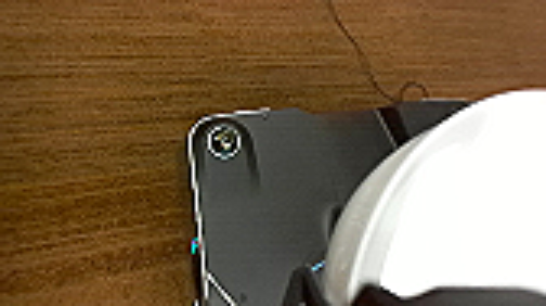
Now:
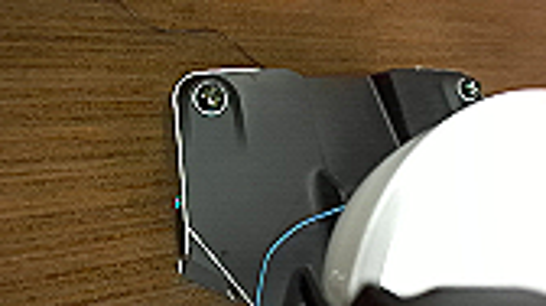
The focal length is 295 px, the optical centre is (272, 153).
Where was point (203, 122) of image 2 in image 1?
[216, 164]
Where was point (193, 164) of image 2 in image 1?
[209, 209]
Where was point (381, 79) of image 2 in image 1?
[388, 111]
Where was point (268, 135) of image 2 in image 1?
[281, 174]
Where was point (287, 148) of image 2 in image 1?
[300, 186]
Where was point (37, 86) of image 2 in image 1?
[60, 137]
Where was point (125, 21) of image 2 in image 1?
[142, 72]
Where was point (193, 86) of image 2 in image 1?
[206, 131]
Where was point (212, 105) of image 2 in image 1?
[225, 148]
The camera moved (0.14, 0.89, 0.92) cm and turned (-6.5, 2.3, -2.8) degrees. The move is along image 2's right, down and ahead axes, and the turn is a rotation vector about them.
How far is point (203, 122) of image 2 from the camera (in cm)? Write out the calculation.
Same point in image 1: (216, 164)
Lens distortion: small
Without the rotation = (216, 164) rotated by (6.5, -2.3, 2.8) degrees = (204, 127)
Disparity in y = 127 - 122 = 5 px, too small to triangulate
Estimated depth: about 46.2 cm
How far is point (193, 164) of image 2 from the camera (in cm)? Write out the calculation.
Same point in image 1: (209, 209)
Lens distortion: small
Without the rotation = (209, 209) rotated by (6.5, -2.3, 2.8) degrees = (196, 172)
Disparity in y = 172 - 164 = 8 px, too small to triangulate
Estimated depth: about 43.8 cm
